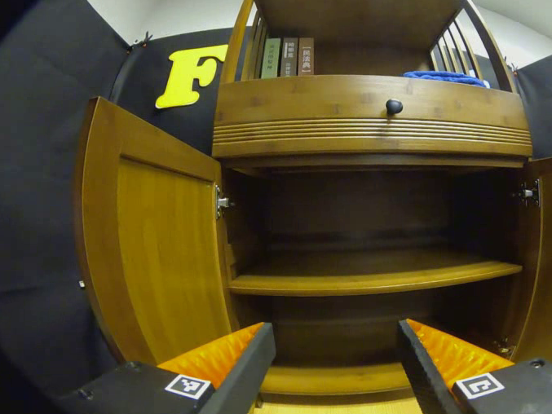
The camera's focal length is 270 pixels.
Find which of the point at (440,113) and the point at (386,180) lies farther from the camera. Reply in plain English. -> Between the point at (440,113) and the point at (386,180), the one lying at greater depth is the point at (386,180).
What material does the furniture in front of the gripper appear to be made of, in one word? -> Wood
Please tell me the depth of the point at (390,380) as seen from the camera. Reply in plain English. -> From the viewpoint of this photo, the point at (390,380) is 15.9 in away.
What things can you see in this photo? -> There is a wooden cabinet with open doors, a drawer with a dark knob, some books, a blue item on top, a yellow letter F on a dark backdrop, and two gripper fingers with orange pads.
Identify the one closer to the camera: the point at (448,212) or the point at (299,279). Reply in plain English. -> Between the point at (448,212) and the point at (299,279), the one that comes first in depth is the point at (299,279).
which is nearer, the shoe cabinet at (368,125) or the point at (549,131)
Reply in plain English. -> Of the two, the shoe cabinet at (368,125) and the point at (549,131), the one nearest the camera is the shoe cabinet at (368,125).
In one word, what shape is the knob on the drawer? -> Round
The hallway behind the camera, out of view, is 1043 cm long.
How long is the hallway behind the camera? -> The hallway behind the camera is 1043 cm long.
